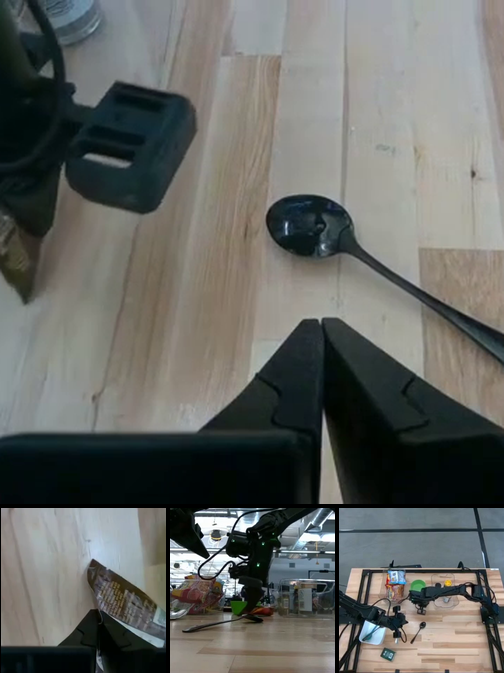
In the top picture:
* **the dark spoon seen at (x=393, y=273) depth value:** 23.4 centimeters
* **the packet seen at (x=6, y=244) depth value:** 27.3 centimeters
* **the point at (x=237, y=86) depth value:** 31.2 centimeters
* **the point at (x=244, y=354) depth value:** 23.6 centimeters
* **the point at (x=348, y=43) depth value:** 31.4 centimeters
